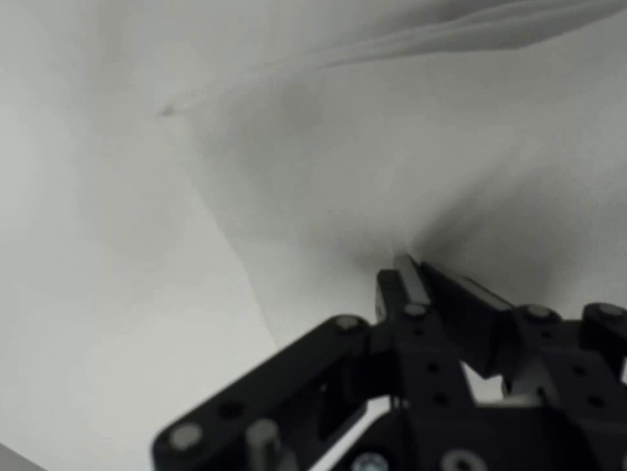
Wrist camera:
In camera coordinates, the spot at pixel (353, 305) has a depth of 7.5 inches.
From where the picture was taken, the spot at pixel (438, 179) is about 6.4 inches away.
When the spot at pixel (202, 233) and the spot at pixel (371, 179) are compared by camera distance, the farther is the spot at pixel (202, 233).
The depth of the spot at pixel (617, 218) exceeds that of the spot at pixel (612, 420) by 2.7 inches.
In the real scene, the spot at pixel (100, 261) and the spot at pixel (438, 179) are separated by 6.8 inches, point to point.
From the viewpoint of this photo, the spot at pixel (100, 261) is 9.6 inches away.
